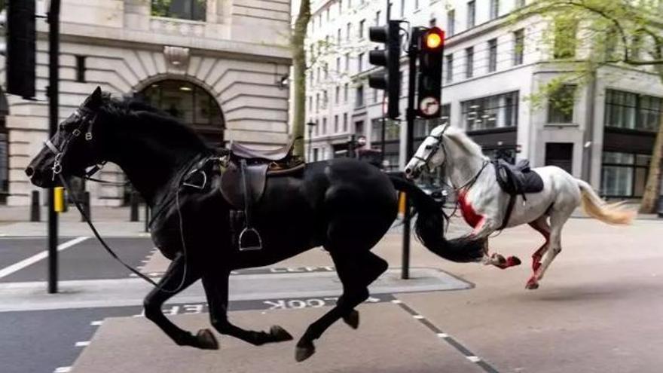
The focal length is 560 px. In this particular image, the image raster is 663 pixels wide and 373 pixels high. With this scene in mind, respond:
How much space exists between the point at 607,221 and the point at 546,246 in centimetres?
119

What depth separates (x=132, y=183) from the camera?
4246 mm

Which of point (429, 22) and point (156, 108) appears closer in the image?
point (156, 108)

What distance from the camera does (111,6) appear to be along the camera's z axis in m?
22.1

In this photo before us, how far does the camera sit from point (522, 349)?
16.3 feet

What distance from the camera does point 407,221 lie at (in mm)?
5992

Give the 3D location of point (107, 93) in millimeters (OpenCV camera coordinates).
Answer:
(-1655, -690, 4160)

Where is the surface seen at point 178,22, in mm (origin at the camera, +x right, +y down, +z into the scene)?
(-6281, -6729, 23078)

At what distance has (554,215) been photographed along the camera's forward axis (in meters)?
7.65

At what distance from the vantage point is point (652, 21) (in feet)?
70.1

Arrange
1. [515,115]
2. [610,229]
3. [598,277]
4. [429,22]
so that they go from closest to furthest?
1. [598,277]
2. [610,229]
3. [515,115]
4. [429,22]

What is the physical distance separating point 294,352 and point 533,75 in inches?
1316

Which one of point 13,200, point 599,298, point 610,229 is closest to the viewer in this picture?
point 599,298

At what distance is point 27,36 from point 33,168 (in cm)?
310

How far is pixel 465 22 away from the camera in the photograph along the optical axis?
41.5 m

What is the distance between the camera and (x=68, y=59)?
70.7ft

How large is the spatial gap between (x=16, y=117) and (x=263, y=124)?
31.0 feet

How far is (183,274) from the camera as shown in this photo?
4016 mm

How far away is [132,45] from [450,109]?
26985 mm

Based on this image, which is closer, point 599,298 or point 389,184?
point 389,184

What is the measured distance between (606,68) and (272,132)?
2212cm

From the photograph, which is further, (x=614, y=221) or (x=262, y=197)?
(x=614, y=221)

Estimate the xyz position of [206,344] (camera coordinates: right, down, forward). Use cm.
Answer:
(-91, 116, 412)
